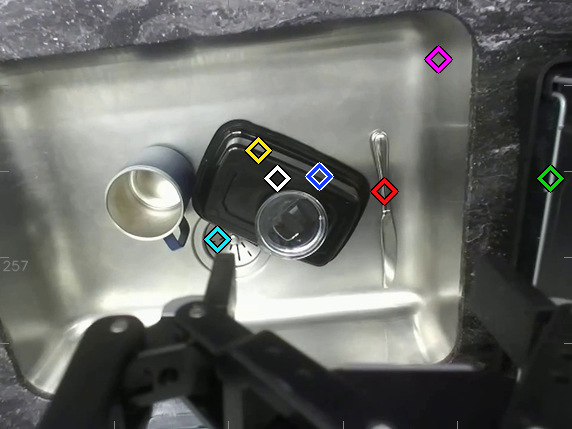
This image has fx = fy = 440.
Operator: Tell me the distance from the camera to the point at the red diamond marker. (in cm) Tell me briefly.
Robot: Roughly 58.1 cm.
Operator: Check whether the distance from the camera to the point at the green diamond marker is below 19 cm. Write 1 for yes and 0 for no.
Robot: 0
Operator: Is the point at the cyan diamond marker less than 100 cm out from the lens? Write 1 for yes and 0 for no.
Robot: 1
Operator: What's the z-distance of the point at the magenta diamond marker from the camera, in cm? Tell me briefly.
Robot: Estimated at 48.5 cm.
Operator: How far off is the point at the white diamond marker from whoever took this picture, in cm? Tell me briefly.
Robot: Close to 52.5 cm.
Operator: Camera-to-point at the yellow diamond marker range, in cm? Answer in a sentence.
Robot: That's 51.6 cm.
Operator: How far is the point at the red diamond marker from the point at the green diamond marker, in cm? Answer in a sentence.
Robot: My estimate is 23.2 cm.
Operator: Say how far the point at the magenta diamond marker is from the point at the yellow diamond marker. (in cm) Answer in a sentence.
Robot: I get 22.3 cm.
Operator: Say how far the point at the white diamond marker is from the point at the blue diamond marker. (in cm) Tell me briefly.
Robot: Around 5.0 cm.
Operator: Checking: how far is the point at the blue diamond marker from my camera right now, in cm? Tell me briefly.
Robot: 52.3 cm, roughly.
